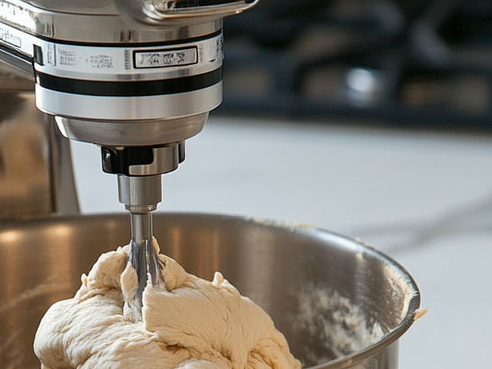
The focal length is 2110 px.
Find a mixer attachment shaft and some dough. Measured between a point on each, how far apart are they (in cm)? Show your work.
Mixer attachment shaft: at (141, 206), depth: about 91.0 cm
Dough: at (163, 334), depth: about 95.2 cm
Offset in the image plane: about 5.6 cm
Depth offset = 95.2 - 91.0 = 4.2 cm
Distance = sqrt(offset in the image plane^2 + depth offset^2) = sqrt(5.6^2 + 4.2^2) = 7.0 cm
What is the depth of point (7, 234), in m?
1.048
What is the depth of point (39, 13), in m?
0.867
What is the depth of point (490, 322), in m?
1.287
